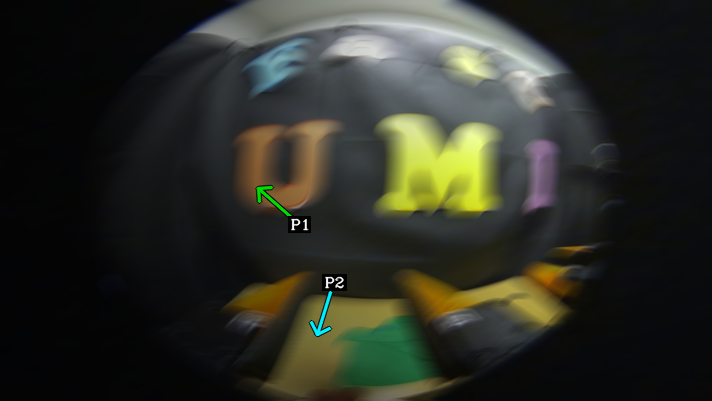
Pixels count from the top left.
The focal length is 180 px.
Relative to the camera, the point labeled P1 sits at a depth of 18.1 inches.
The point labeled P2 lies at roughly 12.9 inches from the camera.
